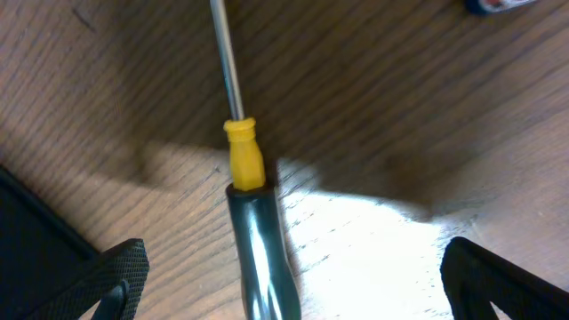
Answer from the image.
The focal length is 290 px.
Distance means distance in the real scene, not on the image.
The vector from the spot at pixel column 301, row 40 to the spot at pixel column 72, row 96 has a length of 9.1 centimetres.
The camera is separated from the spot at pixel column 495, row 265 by 6.9 centimetres.
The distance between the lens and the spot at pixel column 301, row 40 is 9.5 centimetres.
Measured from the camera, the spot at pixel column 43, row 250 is 12.5 centimetres away.
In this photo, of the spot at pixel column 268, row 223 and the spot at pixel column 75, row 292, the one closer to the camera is the spot at pixel column 75, row 292.
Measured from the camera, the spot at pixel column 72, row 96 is 11.2 centimetres away.
